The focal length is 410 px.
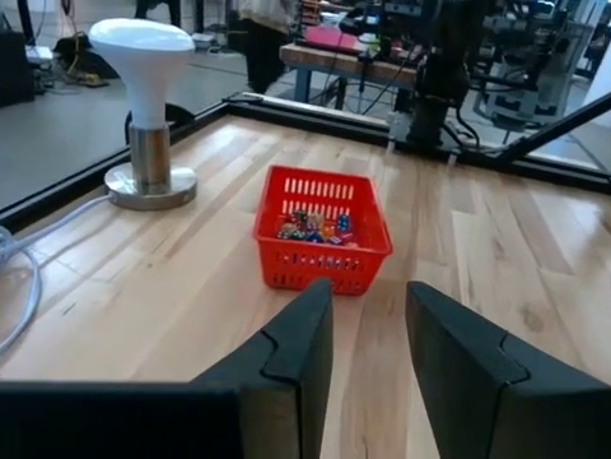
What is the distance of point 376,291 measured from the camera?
0.363 metres

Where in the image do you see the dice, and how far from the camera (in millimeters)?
[315,226], 421 millimeters

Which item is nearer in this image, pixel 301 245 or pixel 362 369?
pixel 362 369

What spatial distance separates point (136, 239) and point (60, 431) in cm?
37.1

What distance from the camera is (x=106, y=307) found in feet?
1.014

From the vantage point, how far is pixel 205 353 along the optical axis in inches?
11.20

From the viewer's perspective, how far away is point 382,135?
0.690 m

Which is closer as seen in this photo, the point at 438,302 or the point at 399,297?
the point at 438,302

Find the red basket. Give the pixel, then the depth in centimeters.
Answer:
(323,265), 33.3 centimeters

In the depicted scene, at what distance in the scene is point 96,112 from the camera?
2.793 metres

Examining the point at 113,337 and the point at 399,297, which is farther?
the point at 399,297

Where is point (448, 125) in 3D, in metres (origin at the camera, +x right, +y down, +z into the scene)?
(0.250, -0.181, 0.703)

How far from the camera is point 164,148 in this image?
45.1 centimetres

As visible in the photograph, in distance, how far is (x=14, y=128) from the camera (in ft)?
7.942

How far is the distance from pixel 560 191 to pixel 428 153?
21.8 centimetres

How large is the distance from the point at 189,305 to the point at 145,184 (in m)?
0.175

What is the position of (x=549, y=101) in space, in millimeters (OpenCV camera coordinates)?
(1644, -864, 2664)

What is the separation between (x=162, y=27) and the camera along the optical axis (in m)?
0.395

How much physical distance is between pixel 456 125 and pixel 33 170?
2084 millimetres
